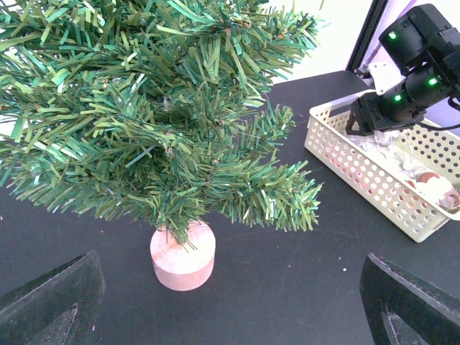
Splitting the image down the middle, would the left piece hold less or more of the tree seen at x=131, y=98 than the right piece?
More

If the tree seen at x=131, y=98 slid sideways at a constant speed, which way, left or right, would get it out of the photo later?
Right

